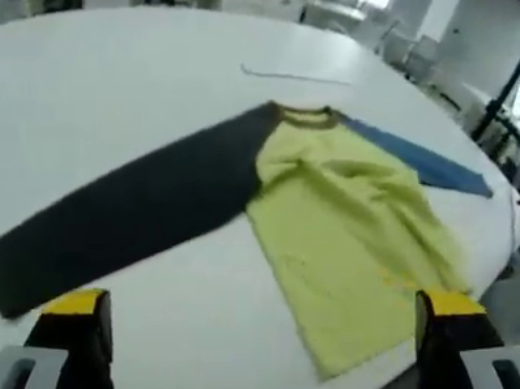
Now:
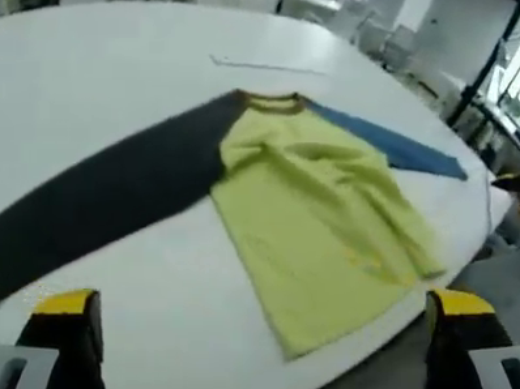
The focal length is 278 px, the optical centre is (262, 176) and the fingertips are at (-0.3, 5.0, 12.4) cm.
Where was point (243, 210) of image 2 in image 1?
[279, 228]
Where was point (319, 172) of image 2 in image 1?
[354, 189]
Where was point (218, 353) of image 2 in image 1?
[251, 372]
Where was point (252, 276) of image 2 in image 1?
[287, 294]
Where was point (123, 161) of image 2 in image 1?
[154, 172]
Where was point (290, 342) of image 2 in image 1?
[325, 363]
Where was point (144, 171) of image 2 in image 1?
[176, 184]
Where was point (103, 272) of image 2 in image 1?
[132, 286]
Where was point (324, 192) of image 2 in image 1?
[359, 209]
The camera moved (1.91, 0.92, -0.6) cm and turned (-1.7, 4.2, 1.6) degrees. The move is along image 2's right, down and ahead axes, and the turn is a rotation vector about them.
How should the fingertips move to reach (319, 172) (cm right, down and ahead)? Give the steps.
Match in image 1: (354, 189)
Lens distortion: too large to triangulate
Estimated depth: about 35.0 cm
Right of the camera = (x - centre x) * depth / focal length = (319 - 262) * 35.0 / 278 = 7.2 cm
Down from the camera = (y - centre y) * depth / focal length = (172 - 176) * 35.0 / 278 = -0.5 cm
Offset = (right, down, depth) - fingertips = (7.2, -0.5, 35.0) - (-0.3, 5.0, 12.4) = (7.5, -5.5, 22.6) cm
If I closed now, would that point be between the fingertips? no
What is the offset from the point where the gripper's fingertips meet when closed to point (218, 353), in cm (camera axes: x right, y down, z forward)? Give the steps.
Match in image 1: (251, 372)
Lens distortion: too large to triangulate
Estimated depth: about 18.5 cm
Right of the camera: about -3.4 cm
Down from the camera: about 13.9 cm
Offset = (right, down, depth) - fingertips = (-3.4, 13.9, 18.5) - (-0.3, 5.0, 12.4) = (-3.1, 8.9, 6.1) cm
If I closed now, would that point be between the fingertips? no
